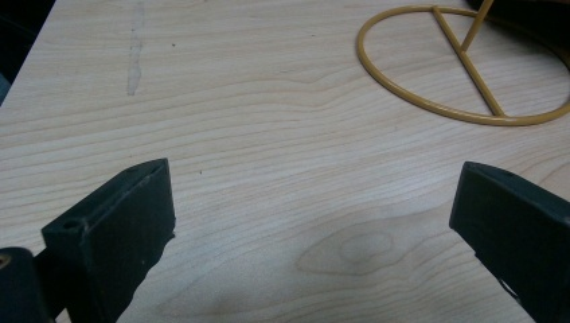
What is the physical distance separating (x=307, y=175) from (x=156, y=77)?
13.9 cm

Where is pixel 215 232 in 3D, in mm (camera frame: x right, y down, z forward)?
(-32, 32, 134)

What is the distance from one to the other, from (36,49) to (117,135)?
0.479ft

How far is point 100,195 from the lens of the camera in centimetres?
6.7

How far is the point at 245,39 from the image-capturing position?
24.7cm

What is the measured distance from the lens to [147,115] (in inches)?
7.30

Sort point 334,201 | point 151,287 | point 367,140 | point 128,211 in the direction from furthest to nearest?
point 367,140
point 334,201
point 151,287
point 128,211

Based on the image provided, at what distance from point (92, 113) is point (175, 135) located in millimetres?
62

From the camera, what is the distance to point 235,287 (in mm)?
118

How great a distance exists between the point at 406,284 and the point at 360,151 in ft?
0.239

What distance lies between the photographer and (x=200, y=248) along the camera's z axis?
12.9 centimetres

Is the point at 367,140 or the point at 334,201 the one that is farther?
the point at 367,140

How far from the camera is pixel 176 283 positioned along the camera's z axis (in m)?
0.119

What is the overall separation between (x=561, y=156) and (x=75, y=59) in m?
0.334

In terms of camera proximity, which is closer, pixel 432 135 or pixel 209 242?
pixel 209 242

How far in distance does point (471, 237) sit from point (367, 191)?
0.064 metres

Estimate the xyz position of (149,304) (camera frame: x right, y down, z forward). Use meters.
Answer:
(-0.053, 0.056, 0.114)

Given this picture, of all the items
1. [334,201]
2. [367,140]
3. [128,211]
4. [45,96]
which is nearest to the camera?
[128,211]

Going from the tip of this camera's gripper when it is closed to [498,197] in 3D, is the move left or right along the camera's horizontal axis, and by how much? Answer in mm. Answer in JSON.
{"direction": "right", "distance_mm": 46}

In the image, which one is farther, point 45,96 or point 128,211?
point 45,96

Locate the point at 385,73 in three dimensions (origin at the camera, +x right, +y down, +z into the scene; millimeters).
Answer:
(73, -64, 211)

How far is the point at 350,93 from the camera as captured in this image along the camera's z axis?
0.198 m

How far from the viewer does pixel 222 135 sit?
17.3 cm

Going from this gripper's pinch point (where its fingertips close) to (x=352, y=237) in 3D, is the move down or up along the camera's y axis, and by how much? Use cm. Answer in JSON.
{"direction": "down", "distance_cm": 2.7}

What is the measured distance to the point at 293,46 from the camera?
0.783ft

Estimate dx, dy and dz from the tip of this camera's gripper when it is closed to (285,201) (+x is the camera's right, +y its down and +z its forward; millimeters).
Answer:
(-9, 12, 30)

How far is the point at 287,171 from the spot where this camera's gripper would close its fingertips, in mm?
43
